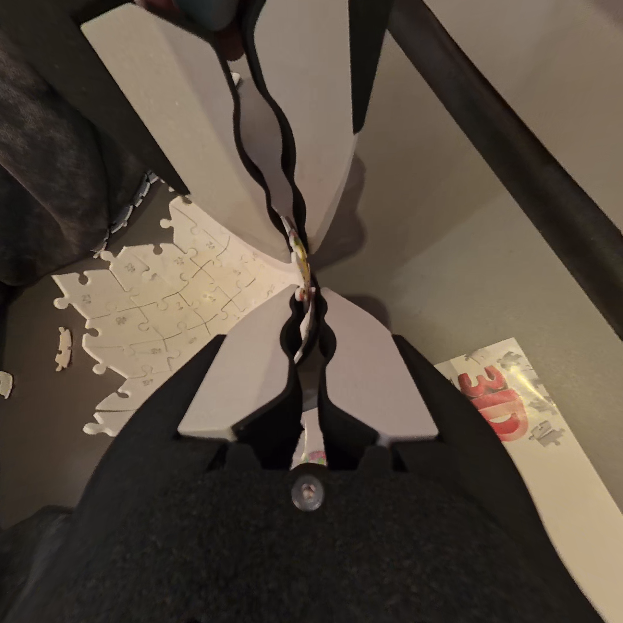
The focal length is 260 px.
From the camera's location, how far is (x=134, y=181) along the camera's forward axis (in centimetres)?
24.9

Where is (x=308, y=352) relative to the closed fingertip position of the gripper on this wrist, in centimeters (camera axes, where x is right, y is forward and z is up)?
(-0.1, 2.5, -3.7)

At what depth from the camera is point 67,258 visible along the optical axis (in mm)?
285

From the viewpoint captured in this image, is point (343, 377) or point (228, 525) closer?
point (228, 525)

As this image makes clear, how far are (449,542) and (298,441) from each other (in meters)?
0.129

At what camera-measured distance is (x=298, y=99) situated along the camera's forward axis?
0.258 ft

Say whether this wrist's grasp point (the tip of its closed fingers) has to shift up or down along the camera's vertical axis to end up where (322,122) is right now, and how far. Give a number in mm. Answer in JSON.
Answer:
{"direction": "up", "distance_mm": 51}

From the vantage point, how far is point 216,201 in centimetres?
9.3

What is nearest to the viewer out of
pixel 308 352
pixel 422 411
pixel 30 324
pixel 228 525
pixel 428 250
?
pixel 228 525

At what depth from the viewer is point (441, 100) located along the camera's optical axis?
0.156 metres

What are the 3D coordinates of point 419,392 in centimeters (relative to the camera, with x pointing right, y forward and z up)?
(3.0, 7.3, -2.3)

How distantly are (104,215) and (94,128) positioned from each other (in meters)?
0.074

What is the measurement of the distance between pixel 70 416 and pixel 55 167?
22.9 centimetres

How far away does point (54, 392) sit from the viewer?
0.281 meters

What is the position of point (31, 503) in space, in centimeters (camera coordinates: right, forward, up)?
(-28.7, 26.9, -19.7)

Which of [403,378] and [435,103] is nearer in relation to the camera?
[403,378]

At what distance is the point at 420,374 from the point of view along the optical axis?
0.259 ft

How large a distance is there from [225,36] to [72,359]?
1.065 ft

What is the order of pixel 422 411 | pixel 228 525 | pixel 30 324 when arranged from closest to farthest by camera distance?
pixel 228 525
pixel 422 411
pixel 30 324

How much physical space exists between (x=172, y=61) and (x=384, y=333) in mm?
99

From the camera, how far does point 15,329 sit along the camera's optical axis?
33.7 cm

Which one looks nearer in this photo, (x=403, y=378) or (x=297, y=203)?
(x=403, y=378)

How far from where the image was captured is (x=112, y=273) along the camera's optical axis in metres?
0.155

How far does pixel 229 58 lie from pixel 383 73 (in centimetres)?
12.5

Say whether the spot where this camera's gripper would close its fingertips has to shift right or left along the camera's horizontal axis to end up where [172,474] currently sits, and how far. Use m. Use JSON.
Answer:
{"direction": "left", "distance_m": 0.029}

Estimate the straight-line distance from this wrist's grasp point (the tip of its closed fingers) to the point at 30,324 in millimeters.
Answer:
393

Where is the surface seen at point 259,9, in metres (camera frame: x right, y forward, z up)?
(-0.013, 0.064, 0.074)
